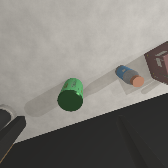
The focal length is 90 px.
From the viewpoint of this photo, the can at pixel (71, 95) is 0.253 m away.
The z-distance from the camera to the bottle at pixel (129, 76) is 0.251 m.
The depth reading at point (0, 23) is 0.279 m.
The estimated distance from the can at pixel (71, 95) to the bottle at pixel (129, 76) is 0.170 m.
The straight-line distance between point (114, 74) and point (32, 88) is 0.326 m.
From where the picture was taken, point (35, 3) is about 0.262 m away.
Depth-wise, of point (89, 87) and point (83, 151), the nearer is point (89, 87).
